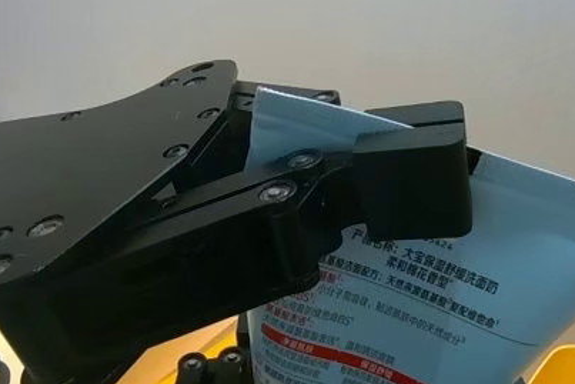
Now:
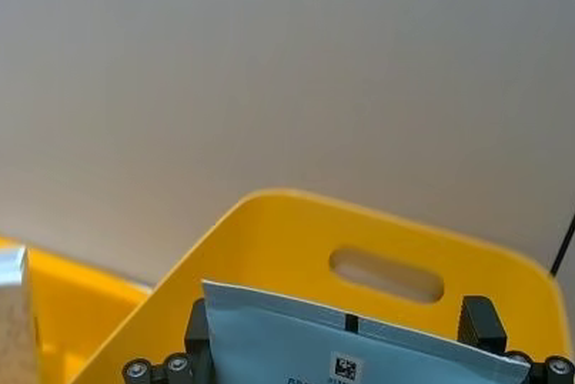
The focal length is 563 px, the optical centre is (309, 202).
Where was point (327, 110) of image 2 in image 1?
out of view
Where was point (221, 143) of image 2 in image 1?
hidden
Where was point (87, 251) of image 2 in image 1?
hidden
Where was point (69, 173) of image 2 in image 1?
hidden
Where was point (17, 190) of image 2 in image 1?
hidden
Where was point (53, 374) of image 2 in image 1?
out of view
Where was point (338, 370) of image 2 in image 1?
moved
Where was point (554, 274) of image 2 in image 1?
out of view
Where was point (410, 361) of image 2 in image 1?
moved
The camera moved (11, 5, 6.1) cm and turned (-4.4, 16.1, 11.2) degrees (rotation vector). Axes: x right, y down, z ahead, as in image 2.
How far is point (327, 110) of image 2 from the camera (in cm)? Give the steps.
Same point in image 1: out of view, so can't triangulate
Depth ≈ 34.4 cm
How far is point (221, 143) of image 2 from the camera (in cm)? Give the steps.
Same point in image 1: hidden, so can't triangulate
Depth ≈ 37.6 cm
